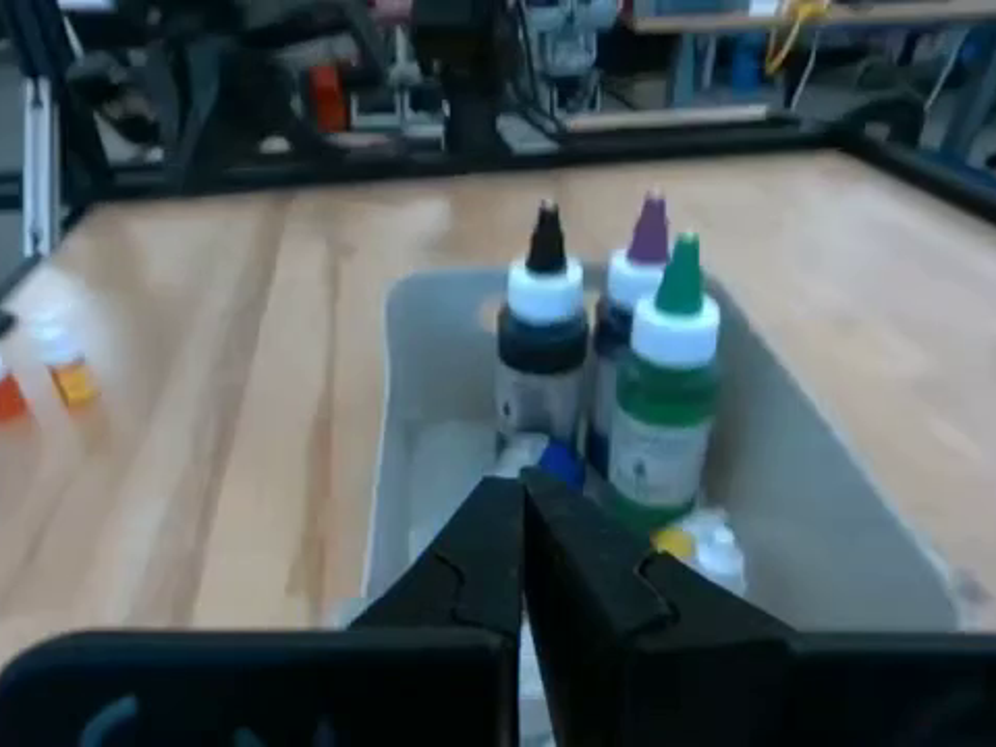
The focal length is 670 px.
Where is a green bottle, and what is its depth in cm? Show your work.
Location: (669, 370)
Opposite edges: (620, 376), (717, 387)
Size in the image = √((717 − 620)² + (387 − 376)²) = 98 px
True size ≈ 3.1 cm
Distance = focal length × true size ÷ size in the image = 670 × 3.1 ÷ 98 = 21.2 cm
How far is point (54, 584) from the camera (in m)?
0.263
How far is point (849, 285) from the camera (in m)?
0.440
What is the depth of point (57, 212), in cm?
55.2
